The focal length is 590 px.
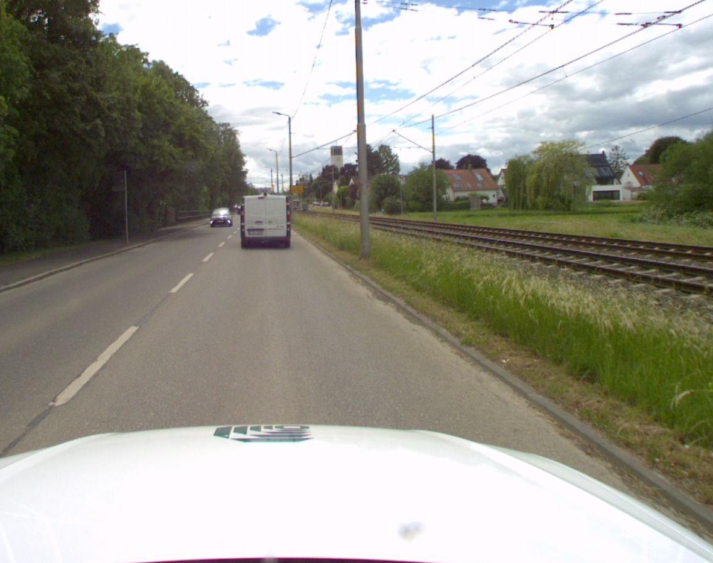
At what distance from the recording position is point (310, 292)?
10.5m

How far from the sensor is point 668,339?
17.2 ft

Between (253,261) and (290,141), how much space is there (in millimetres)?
31156

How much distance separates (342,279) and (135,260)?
26.9 feet

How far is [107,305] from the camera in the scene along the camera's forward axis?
903 centimetres

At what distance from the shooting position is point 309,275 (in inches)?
519

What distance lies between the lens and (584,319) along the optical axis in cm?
560

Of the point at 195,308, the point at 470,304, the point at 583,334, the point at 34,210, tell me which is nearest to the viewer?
the point at 583,334

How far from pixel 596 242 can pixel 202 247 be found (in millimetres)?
14032

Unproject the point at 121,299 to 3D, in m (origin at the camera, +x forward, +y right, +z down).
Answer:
(9.56, -4.04, 0.34)

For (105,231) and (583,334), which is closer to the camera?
(583,334)

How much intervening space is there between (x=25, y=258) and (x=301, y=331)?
1382cm

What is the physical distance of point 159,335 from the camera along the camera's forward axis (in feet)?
22.4

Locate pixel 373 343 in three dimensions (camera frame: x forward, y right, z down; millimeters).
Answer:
(6776, 123, 668)

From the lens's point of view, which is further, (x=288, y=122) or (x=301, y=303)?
(x=288, y=122)

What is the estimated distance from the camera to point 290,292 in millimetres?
10558

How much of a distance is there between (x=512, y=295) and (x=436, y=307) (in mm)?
2201

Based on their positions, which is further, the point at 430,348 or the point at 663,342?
the point at 430,348

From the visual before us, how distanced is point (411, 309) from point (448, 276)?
725mm

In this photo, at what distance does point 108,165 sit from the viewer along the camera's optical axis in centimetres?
3084

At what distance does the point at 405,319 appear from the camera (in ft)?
27.7

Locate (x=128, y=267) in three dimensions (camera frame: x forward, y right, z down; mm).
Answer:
(15086, -6218, -314)

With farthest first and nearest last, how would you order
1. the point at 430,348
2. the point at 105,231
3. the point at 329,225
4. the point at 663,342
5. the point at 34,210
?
the point at 105,231 → the point at 329,225 → the point at 34,210 → the point at 430,348 → the point at 663,342
